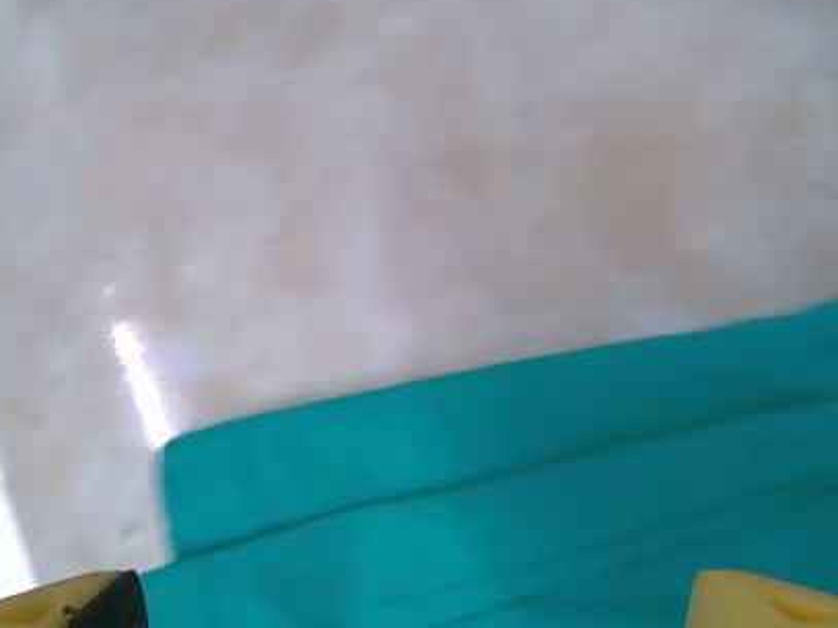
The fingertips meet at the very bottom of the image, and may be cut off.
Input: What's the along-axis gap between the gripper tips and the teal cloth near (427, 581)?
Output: 82mm
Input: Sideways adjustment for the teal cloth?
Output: 3mm right
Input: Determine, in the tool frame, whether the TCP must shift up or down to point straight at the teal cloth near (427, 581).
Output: down
